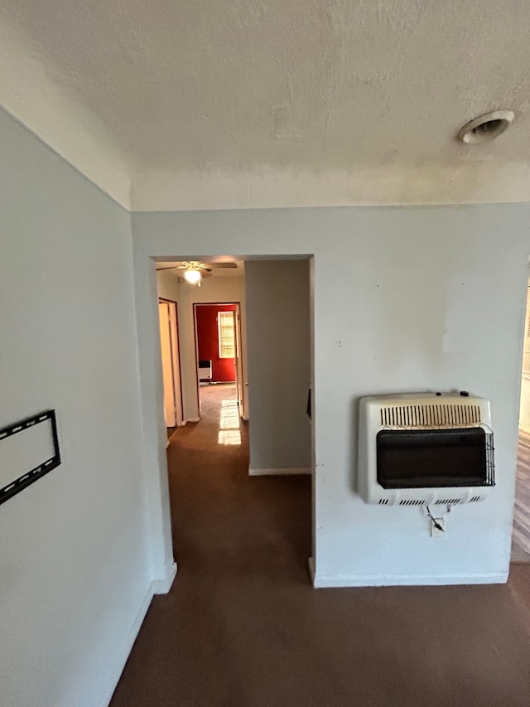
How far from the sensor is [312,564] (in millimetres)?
2039

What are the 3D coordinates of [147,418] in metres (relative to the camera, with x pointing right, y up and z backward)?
(-0.63, -0.35, -1.84)

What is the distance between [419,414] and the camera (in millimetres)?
1668

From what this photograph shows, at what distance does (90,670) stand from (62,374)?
1.11 metres

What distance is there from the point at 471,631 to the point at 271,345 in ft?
7.89

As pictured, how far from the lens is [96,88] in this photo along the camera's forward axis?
1.08 m

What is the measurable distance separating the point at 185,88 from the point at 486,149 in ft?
4.23

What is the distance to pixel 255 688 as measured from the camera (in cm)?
146

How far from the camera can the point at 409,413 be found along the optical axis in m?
1.67

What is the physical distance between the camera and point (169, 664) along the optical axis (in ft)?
5.10

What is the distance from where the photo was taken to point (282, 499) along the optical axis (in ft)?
9.74

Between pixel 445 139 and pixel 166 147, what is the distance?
3.82 feet

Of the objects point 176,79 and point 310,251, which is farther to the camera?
point 310,251

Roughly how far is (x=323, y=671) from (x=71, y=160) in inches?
91.2

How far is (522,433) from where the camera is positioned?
15.2 ft

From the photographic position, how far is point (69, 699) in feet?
3.70

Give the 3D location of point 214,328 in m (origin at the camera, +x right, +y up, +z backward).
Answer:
(-1.26, 0.63, -8.59)

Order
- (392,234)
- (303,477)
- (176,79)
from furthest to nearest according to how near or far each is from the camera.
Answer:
(303,477) > (392,234) > (176,79)

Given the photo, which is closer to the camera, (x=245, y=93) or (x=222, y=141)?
(x=245, y=93)

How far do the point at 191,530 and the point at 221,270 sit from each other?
11.7ft

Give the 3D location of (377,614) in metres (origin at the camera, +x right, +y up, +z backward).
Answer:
(0.59, -1.37, -1.80)

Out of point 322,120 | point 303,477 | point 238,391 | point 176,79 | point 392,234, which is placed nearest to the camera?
point 176,79

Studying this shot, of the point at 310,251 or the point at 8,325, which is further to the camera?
the point at 310,251
